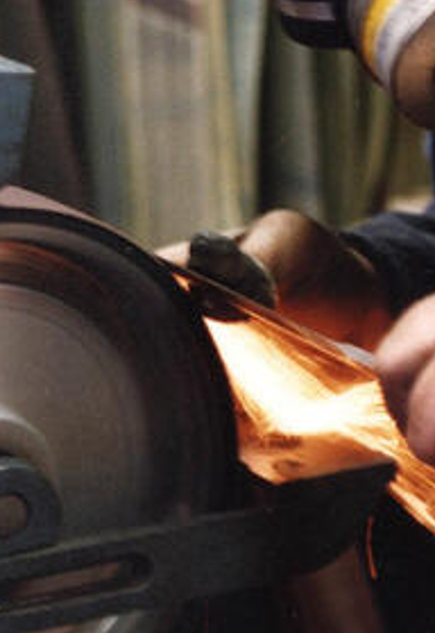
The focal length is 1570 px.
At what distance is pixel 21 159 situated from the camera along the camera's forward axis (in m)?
1.02

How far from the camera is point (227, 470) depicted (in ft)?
3.64

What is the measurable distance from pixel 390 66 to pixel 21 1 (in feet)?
0.79

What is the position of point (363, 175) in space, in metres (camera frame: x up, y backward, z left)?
(0.10, -1.12, -0.10)

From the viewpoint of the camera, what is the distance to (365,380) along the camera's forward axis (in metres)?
1.11

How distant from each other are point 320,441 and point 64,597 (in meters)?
0.21

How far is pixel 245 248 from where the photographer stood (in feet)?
3.55

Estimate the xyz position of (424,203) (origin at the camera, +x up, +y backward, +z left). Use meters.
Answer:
(0.08, -1.14, -0.15)

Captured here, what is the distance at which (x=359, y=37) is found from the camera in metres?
1.03

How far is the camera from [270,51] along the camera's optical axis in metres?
1.08

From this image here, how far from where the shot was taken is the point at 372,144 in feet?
3.62

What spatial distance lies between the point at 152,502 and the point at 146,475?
0.02 meters

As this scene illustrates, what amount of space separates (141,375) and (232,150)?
6.6 inches

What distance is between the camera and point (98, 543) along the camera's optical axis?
3.52 feet

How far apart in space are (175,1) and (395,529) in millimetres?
405

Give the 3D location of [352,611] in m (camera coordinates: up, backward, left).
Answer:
(-0.21, -1.15, -0.10)

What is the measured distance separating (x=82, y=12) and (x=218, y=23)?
97 mm

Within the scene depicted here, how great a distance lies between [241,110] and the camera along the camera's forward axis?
1082mm
